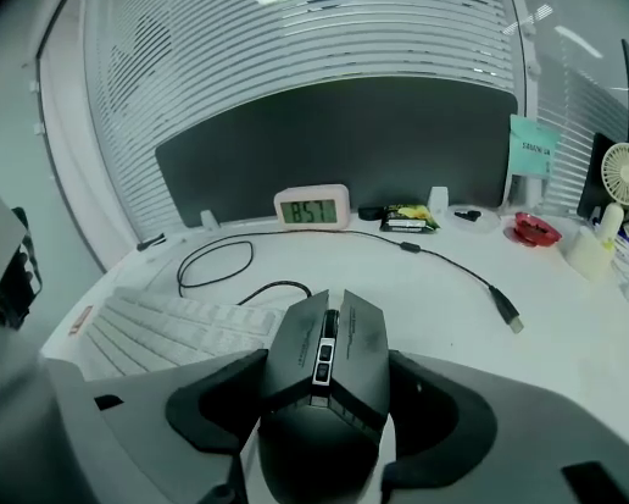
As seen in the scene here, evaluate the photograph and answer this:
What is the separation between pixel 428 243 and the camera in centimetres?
24.9

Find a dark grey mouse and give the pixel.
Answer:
[323,411]

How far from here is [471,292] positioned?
162mm

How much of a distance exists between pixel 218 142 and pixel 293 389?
0.428 meters

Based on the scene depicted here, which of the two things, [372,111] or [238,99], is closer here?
[372,111]

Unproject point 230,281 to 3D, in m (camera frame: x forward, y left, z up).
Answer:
(0.256, 0.123, -0.042)

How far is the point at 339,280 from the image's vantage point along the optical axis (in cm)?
22.1

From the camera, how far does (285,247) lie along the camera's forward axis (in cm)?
31.2

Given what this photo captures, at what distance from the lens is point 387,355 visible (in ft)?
0.301

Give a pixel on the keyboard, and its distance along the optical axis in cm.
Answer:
(165, 325), 14.9 cm

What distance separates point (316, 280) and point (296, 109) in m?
0.287

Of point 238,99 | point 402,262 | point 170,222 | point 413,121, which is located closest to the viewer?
point 402,262

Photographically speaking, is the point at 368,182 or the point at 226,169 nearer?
the point at 368,182

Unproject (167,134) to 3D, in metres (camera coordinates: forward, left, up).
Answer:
(0.385, 0.404, 0.327)

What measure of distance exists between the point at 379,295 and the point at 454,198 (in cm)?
27.8

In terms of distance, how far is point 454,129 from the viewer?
0.236 metres

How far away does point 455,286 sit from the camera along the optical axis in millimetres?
175

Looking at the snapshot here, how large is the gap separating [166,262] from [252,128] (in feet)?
1.104

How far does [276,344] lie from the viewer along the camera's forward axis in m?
0.100
